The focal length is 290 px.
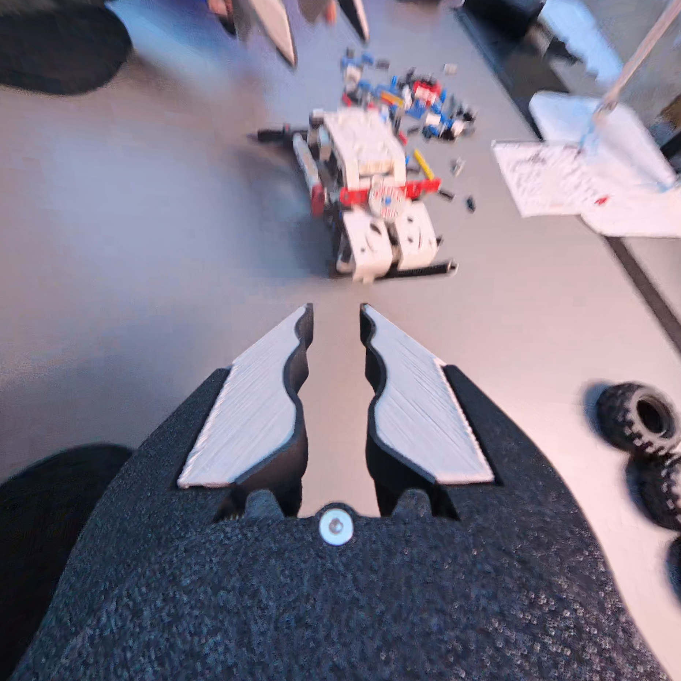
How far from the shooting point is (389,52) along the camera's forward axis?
37.5 centimetres

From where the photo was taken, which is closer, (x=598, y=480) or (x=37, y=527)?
(x=37, y=527)

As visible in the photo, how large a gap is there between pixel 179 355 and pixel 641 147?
59.8cm

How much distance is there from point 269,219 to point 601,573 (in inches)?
10.87

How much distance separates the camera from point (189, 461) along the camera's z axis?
0.218ft

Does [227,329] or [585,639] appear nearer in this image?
[585,639]

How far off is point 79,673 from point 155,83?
0.42m

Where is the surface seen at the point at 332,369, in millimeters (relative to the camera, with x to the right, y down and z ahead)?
(-7, 22, 223)

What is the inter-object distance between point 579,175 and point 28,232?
0.54m

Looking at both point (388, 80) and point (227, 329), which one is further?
point (388, 80)

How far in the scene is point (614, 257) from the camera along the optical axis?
31.6 cm

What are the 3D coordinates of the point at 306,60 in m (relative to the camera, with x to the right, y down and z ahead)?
(-0.040, -0.327, 0.340)

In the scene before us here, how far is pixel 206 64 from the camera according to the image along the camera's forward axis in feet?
1.02

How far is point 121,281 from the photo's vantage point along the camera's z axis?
21.8 centimetres

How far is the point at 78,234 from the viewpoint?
22.4 centimetres

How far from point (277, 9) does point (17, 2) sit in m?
0.26

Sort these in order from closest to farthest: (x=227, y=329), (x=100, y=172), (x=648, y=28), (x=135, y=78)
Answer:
(x=227, y=329) → (x=100, y=172) → (x=135, y=78) → (x=648, y=28)

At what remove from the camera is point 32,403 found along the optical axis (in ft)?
0.60

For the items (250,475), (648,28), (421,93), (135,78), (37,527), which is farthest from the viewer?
(648,28)

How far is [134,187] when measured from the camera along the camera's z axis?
0.807ft

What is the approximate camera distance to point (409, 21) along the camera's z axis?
16.01 inches

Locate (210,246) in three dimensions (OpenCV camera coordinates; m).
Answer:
(-0.107, -0.077, 0.240)

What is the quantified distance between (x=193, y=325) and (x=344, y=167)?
0.496 ft
